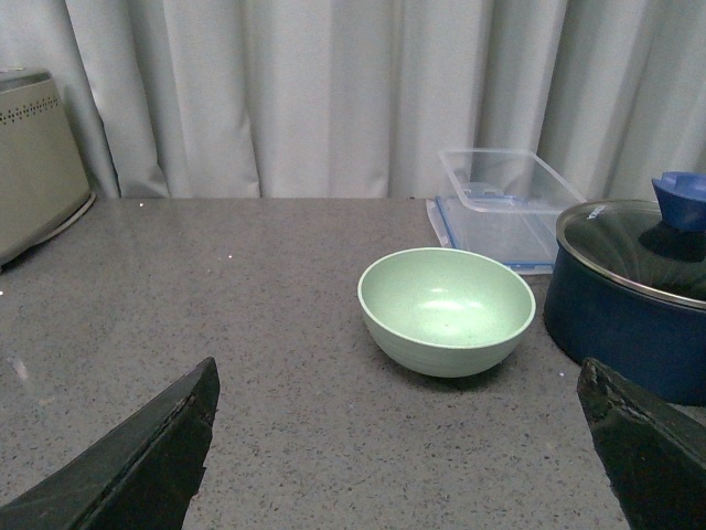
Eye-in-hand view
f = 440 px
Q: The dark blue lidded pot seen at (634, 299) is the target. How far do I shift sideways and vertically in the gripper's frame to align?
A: right: 7.3 inches, down: 3.8 inches
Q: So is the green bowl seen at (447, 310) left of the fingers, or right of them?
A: right
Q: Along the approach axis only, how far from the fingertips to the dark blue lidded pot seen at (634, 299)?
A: 6.9 inches
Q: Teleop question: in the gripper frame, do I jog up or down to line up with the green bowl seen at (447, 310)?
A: down
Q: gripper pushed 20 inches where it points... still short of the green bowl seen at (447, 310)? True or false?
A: false
